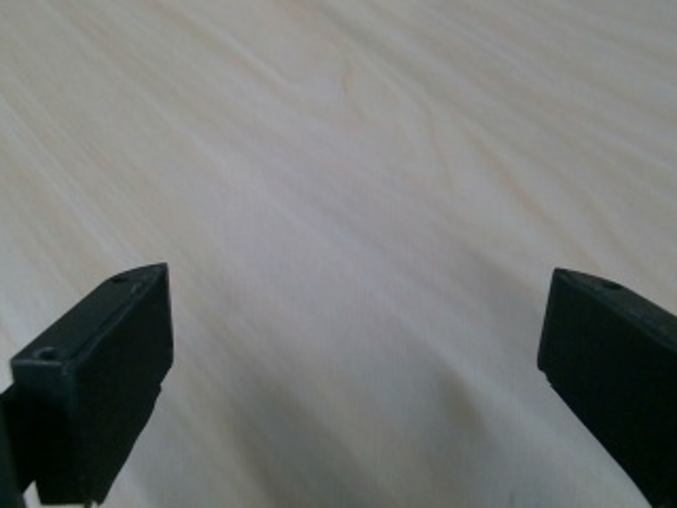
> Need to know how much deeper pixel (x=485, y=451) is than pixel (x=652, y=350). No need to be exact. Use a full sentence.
Pixel (x=485, y=451) sits deeper in the scene than pixel (x=652, y=350), by 0.05 m.
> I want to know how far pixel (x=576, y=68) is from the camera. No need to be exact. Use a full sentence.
In camera coordinates, pixel (x=576, y=68) has a depth of 0.19 m.
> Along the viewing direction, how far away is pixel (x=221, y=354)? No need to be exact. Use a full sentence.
The picture puts pixel (x=221, y=354) at a depth of 0.12 m.
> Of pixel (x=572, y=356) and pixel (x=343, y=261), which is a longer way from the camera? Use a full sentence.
Of pixel (x=572, y=356) and pixel (x=343, y=261), the camera is farther from pixel (x=343, y=261).
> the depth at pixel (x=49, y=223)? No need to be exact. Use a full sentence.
From the lens, pixel (x=49, y=223) is about 0.14 m away.
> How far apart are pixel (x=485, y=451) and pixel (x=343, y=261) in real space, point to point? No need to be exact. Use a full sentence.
The distance of pixel (x=485, y=451) from pixel (x=343, y=261) is about 0.06 m.
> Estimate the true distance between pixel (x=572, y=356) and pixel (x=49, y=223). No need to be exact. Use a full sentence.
Pixel (x=49, y=223) lies at a distance from pixel (x=572, y=356) of about 0.15 m.
